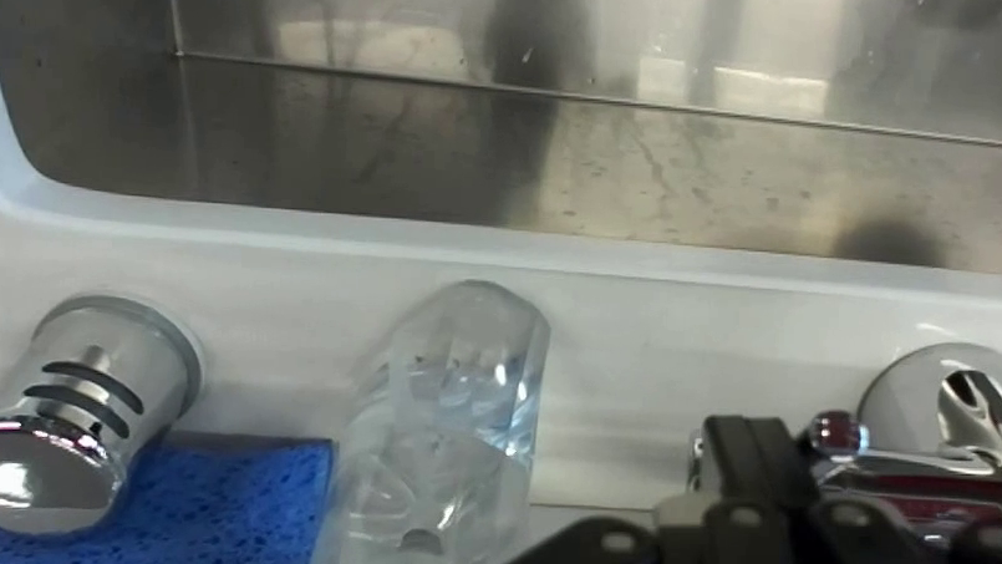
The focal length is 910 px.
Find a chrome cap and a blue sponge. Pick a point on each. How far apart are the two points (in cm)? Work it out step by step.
Chrome cap: at (75, 415), depth ≈ 22.1 cm
Blue sponge: at (196, 558), depth ≈ 23.9 cm
Difference in the image plane ≈ 4.4 cm
Depth difference = 23.9 − 22.1 = 1.8 cm
Total distance = √(difference in the image plane² + depth difference²) = √(4.4² + 1.8²) = 4.8 cm
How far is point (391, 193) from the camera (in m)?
0.295
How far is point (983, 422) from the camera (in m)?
0.255
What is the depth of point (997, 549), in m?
0.117
